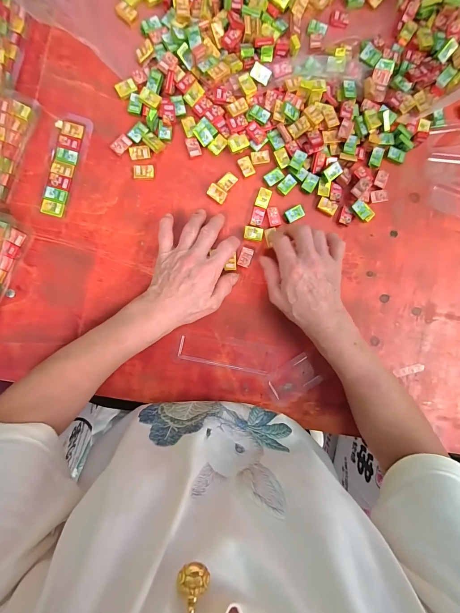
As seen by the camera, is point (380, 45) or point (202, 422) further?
point (380, 45)

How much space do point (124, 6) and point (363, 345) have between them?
0.525m

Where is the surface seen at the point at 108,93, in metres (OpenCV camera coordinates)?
(-0.160, -0.279, 0.376)

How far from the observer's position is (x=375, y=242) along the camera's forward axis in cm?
41.2

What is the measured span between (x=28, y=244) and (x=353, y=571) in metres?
0.454

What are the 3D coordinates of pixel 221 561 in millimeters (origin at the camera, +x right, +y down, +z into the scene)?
(-5, 165, 184)

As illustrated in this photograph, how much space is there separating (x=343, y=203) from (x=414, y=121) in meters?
0.156

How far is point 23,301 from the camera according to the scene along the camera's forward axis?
36.3 centimetres

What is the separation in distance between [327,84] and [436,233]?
26.4 cm

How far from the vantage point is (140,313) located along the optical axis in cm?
31.8

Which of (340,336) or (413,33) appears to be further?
(413,33)

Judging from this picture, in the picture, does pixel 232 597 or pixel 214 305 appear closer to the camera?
pixel 232 597

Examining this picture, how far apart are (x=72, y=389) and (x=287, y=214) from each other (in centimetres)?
33.5

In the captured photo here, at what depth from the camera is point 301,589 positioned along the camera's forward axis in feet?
0.582

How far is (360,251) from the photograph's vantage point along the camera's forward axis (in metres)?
0.408

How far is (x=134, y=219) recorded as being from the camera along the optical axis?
0.377 meters

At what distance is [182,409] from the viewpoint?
346 millimetres

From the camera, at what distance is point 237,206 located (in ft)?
1.281

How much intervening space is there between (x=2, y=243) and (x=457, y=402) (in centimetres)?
64.6

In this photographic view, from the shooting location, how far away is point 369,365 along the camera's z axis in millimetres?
335

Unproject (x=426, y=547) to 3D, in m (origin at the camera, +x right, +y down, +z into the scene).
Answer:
(0.155, 0.191, 0.227)

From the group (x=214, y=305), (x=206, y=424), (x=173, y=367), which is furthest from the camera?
(x=173, y=367)

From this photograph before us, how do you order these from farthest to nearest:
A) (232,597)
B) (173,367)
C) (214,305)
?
1. (173,367)
2. (214,305)
3. (232,597)
